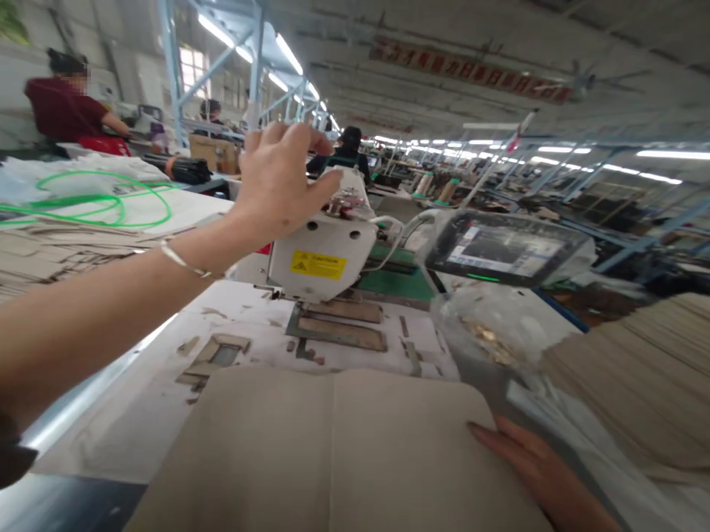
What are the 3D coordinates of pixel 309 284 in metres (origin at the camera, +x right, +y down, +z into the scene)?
(-0.060, 0.032, 0.301)

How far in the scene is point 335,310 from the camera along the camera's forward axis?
433 mm

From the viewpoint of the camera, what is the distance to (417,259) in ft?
1.48

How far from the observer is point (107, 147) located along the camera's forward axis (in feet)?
5.20

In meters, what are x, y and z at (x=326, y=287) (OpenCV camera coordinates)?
(-0.038, 0.037, 0.305)

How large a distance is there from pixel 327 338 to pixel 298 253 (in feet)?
0.68

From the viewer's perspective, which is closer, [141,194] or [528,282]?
[528,282]

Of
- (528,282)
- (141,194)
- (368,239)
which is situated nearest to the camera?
(368,239)

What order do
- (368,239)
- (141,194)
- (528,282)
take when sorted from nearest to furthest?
1. (368,239)
2. (528,282)
3. (141,194)

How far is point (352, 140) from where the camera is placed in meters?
1.96

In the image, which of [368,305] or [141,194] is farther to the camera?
[141,194]

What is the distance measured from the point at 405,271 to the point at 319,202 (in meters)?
0.49

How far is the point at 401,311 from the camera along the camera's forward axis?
0.52m

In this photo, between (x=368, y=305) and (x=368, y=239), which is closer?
(x=368, y=239)

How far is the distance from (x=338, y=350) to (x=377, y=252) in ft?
1.70

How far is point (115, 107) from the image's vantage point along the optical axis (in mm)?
1922

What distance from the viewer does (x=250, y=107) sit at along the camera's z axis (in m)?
1.65

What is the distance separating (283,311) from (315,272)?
0.19 m

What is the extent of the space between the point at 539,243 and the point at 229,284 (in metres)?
0.55

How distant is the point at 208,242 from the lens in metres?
0.15

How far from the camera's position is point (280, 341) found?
356 millimetres

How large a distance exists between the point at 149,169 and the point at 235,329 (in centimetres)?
116.9

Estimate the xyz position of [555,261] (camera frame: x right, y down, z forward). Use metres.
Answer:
(0.330, -0.010, 0.451)
